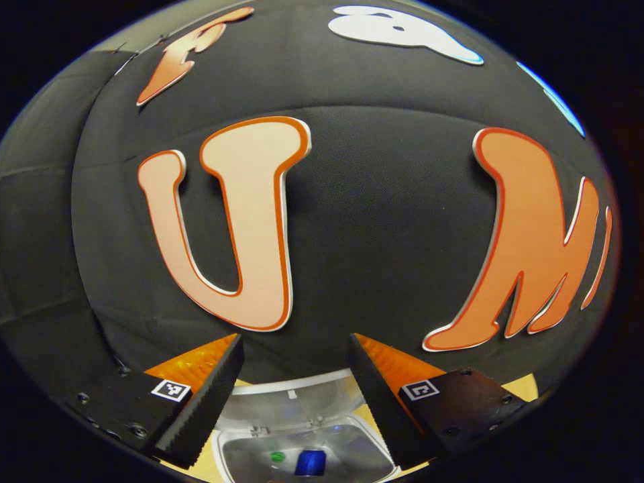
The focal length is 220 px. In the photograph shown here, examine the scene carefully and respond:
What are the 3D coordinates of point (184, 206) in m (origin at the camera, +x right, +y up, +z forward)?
(-0.194, 0.059, 0.255)

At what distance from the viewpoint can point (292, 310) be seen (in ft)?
0.841

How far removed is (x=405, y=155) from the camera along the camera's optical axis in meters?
0.176

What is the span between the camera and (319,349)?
27.4 centimetres

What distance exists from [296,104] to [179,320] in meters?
0.480

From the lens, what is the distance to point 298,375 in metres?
0.311

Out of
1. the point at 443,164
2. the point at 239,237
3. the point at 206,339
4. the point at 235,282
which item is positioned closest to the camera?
the point at 443,164

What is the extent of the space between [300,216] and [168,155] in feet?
0.775

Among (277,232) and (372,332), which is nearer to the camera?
(277,232)

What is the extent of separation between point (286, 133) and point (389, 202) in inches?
4.74

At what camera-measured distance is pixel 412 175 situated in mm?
180

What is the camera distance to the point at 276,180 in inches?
7.39

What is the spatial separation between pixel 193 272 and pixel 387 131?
344mm

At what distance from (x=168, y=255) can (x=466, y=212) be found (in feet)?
1.441

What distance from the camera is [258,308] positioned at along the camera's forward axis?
0.850ft

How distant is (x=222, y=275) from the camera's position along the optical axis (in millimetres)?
271

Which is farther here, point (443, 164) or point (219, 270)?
point (219, 270)

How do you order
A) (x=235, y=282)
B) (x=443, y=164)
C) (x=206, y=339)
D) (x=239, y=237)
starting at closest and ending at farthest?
(x=443, y=164), (x=239, y=237), (x=235, y=282), (x=206, y=339)

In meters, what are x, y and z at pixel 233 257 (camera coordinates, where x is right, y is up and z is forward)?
(-0.113, -0.023, 0.255)

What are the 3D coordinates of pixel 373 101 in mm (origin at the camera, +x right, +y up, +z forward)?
(59, 160, 168)

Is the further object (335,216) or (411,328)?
(411,328)

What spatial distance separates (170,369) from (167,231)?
0.293 meters

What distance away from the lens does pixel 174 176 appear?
240 millimetres
